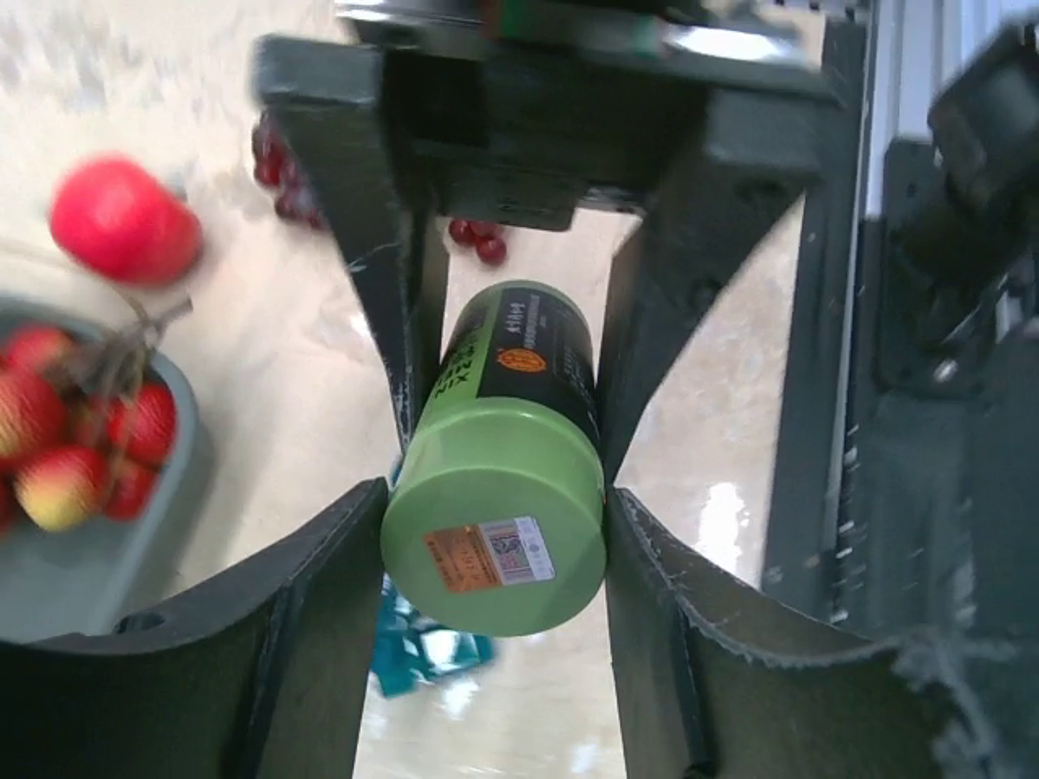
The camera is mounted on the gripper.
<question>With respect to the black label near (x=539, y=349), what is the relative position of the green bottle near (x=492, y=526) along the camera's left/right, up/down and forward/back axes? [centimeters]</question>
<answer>1.0 cm to the left / 3.9 cm down / 3.9 cm back</answer>
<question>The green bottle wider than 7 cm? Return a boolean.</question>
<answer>false</answer>
